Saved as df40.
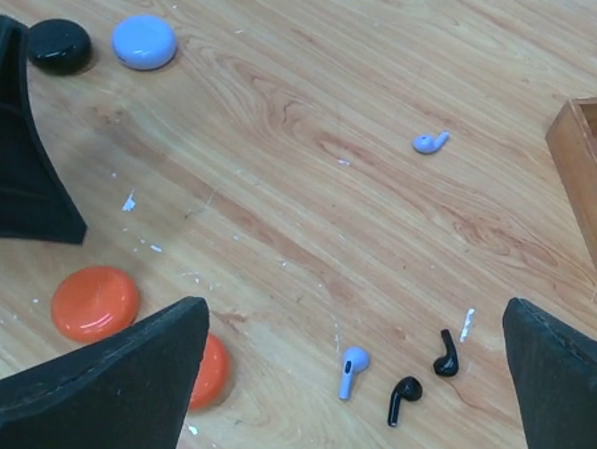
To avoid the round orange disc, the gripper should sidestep right.
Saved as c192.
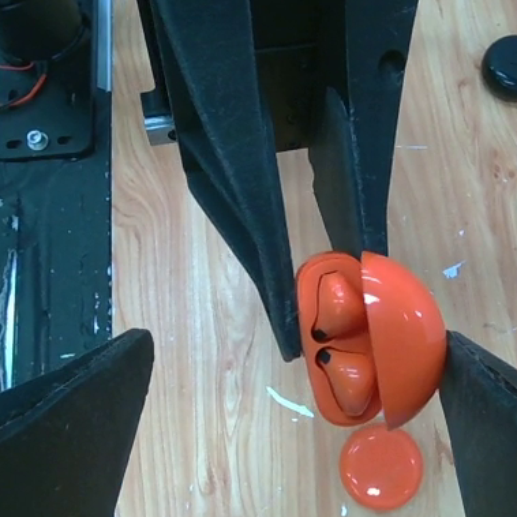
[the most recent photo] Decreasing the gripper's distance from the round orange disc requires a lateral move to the right.
